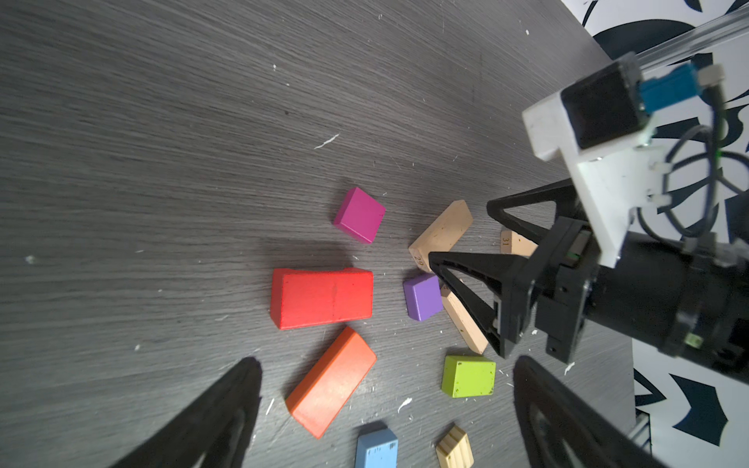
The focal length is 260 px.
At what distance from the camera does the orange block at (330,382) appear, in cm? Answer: 17.4 cm
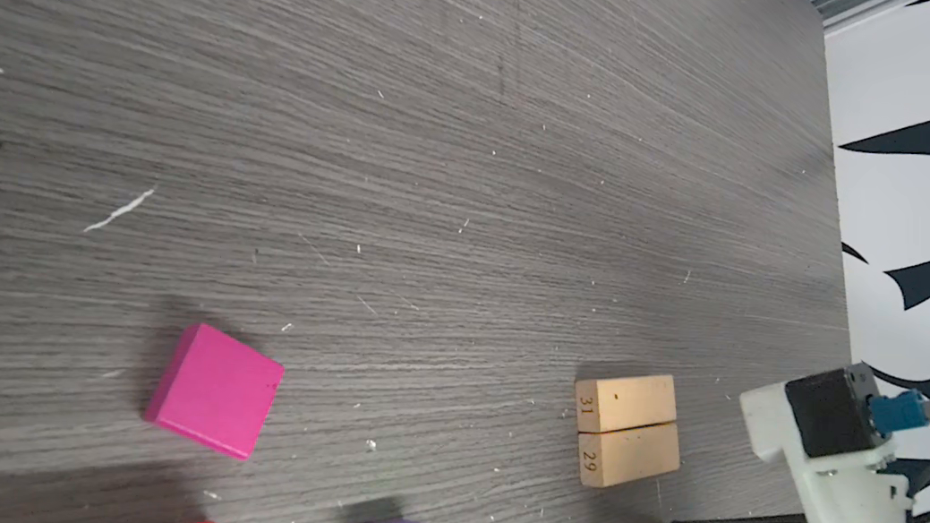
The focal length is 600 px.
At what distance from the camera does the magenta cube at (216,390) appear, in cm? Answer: 17.9 cm
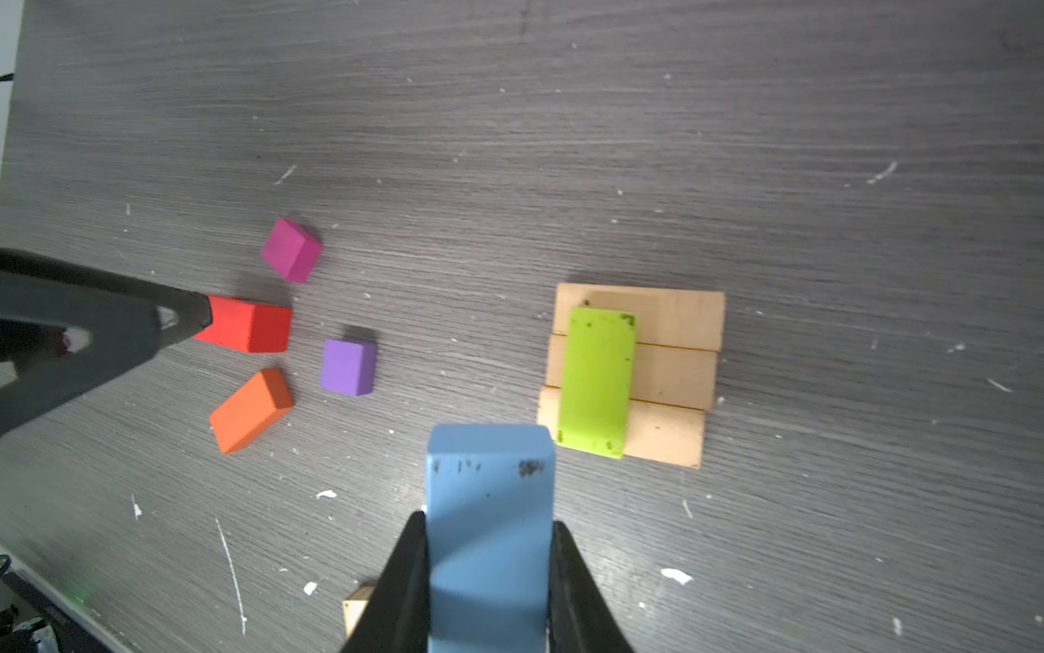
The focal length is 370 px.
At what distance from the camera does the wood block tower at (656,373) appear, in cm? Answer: 16.8 cm
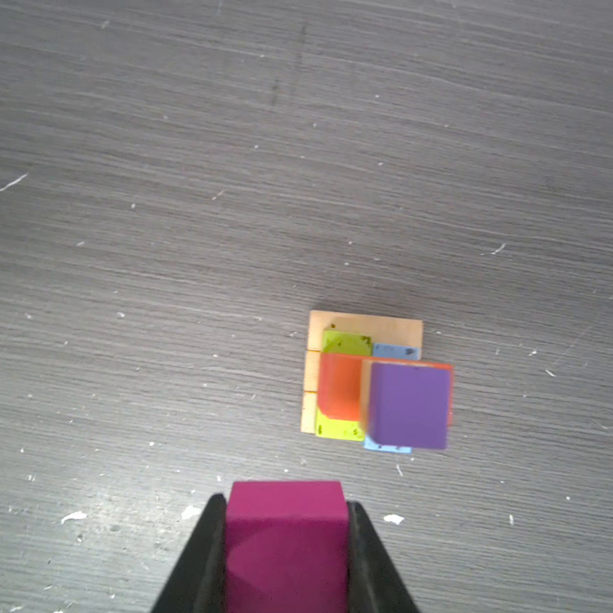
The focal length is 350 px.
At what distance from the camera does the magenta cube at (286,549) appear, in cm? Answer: 8.1 cm
